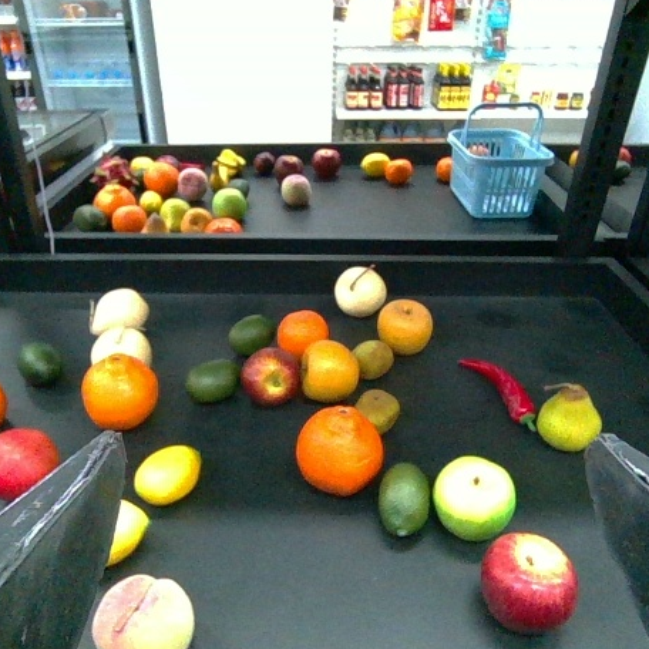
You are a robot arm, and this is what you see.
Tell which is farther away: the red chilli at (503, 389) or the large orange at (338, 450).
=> the red chilli
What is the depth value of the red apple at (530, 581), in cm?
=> 48.6 cm
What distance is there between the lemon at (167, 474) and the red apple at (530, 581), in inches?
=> 14.8 in
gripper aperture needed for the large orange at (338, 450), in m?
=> 0.099 m
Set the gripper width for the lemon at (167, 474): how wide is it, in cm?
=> 7.8 cm
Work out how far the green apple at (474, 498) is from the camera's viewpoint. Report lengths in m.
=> 0.580 m
